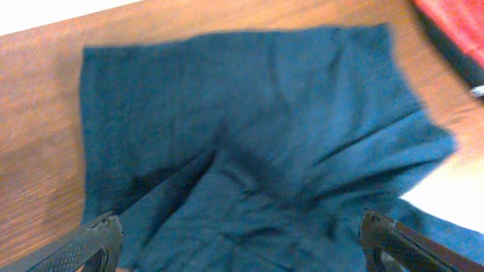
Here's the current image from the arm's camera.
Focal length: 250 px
The gap between the jaw tips and the navy cloth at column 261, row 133 is about 0.242 meters.
